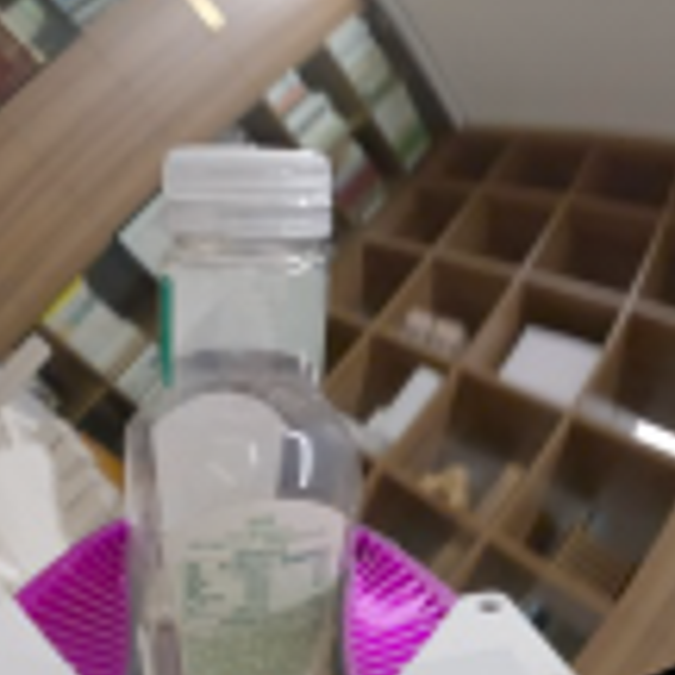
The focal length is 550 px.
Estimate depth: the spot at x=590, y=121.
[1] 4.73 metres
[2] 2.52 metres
2
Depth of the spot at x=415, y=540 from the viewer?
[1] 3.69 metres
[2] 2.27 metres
2
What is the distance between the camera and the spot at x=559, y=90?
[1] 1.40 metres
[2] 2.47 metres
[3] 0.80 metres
2
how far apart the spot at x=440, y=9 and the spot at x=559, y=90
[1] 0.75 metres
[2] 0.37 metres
1
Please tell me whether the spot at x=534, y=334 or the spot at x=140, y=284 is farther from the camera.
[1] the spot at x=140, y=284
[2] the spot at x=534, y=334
1
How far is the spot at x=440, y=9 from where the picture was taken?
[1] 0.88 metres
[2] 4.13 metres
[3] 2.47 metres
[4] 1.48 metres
3
